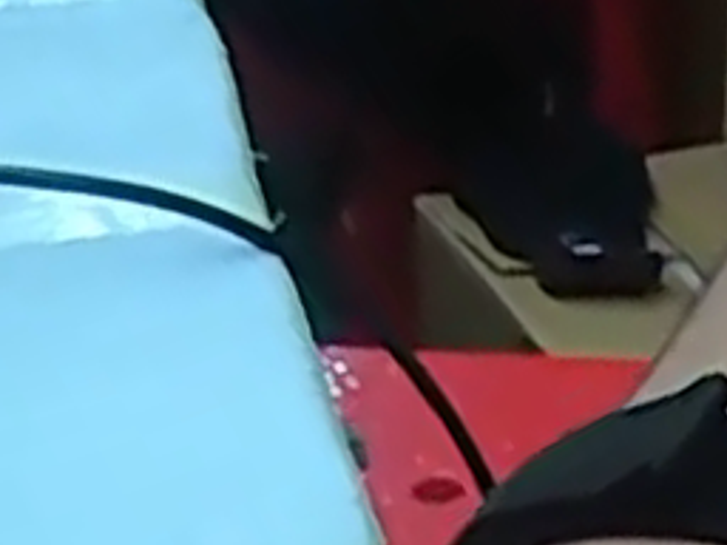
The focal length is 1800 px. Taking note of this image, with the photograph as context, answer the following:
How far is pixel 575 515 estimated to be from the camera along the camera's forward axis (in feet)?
0.70

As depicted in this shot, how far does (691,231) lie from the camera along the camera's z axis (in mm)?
1666

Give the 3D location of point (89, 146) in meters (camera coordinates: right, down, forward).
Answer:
(-0.120, -0.055, 0.802)

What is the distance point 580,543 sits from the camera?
21.3 centimetres

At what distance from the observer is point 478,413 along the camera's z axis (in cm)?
96.0

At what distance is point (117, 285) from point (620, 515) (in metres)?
0.43

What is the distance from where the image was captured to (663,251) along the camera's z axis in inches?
64.40

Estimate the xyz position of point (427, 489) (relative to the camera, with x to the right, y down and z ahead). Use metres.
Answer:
(0.031, 0.106, 0.879)

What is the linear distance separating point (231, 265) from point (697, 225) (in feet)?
3.69

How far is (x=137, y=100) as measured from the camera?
804 mm

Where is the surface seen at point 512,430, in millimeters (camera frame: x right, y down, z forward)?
(80, 85, 962)

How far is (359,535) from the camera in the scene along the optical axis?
1.514 feet

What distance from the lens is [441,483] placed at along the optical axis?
34.90 inches

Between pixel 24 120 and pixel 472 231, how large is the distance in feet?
2.68

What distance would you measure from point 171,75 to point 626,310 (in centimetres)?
80.5

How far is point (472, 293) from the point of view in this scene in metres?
1.69

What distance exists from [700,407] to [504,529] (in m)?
0.03
